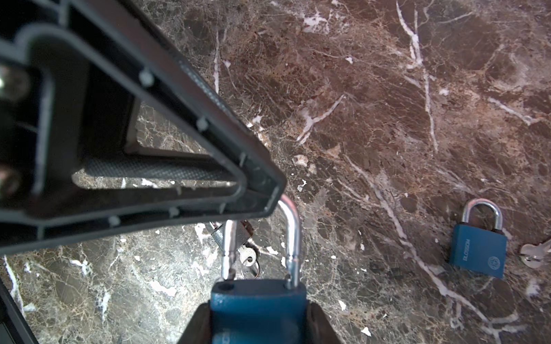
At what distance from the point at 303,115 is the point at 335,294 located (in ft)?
0.573

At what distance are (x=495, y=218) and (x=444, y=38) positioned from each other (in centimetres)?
18.3

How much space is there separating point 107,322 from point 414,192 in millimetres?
340

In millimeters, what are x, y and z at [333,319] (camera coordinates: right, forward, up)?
(53, 214, -130)

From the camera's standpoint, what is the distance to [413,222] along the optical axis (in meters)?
0.231

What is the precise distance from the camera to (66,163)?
5.6cm

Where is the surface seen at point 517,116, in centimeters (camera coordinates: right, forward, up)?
(23.5, 25.0, 5.0)

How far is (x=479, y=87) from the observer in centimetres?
25.9

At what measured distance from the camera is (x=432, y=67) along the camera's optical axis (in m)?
0.267

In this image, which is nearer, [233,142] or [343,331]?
[233,142]

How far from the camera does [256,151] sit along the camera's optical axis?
65 mm

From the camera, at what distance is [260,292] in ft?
0.271

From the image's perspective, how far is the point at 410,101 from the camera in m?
0.259

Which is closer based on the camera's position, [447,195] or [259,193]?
[259,193]

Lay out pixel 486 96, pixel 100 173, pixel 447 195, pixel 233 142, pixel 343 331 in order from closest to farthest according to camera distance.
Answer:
pixel 233 142, pixel 100 173, pixel 343 331, pixel 447 195, pixel 486 96

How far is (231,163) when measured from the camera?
0.063m

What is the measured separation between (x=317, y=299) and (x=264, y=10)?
0.318 metres

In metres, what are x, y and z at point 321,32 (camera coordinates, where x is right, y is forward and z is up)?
(0.053, 0.285, 0.152)

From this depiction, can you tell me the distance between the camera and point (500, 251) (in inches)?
8.24

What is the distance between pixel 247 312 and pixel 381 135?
226 mm

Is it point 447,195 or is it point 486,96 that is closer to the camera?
point 447,195

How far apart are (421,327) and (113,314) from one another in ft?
0.994

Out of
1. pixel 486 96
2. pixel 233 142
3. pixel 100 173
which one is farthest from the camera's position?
pixel 486 96
